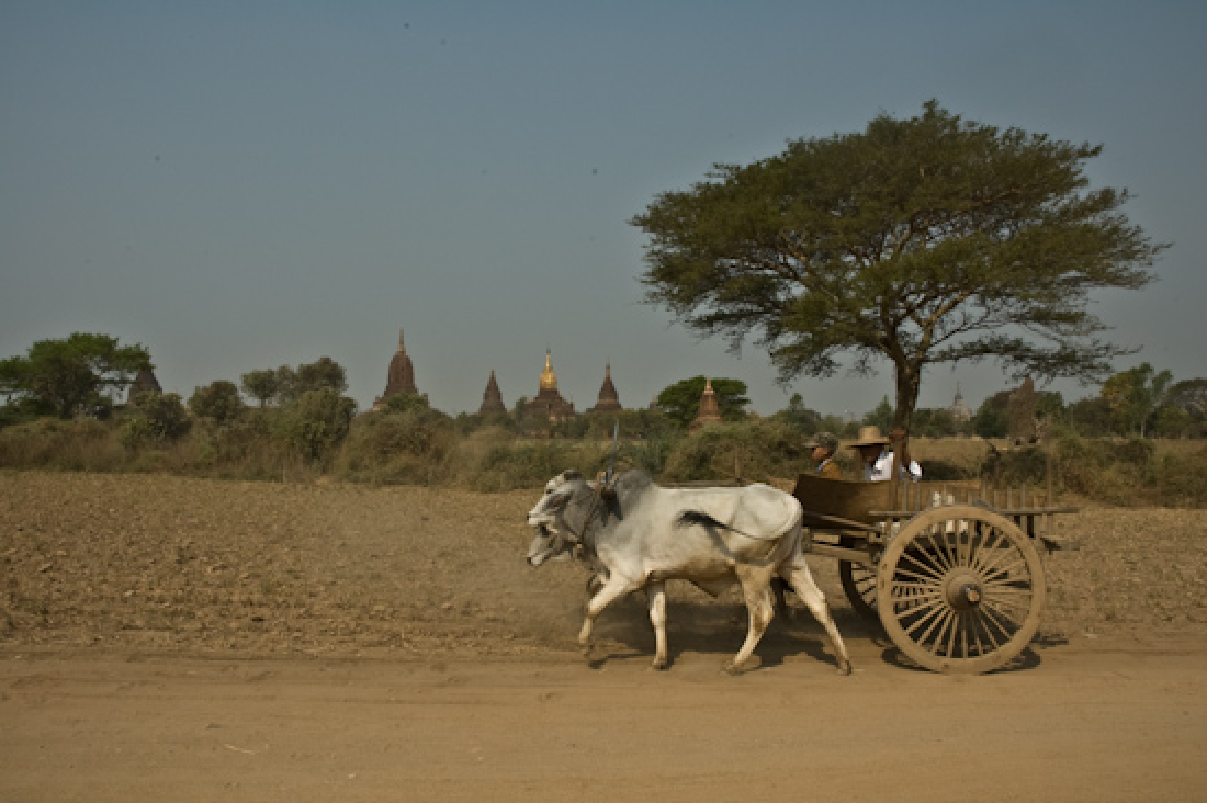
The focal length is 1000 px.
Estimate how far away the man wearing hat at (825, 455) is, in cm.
790.6
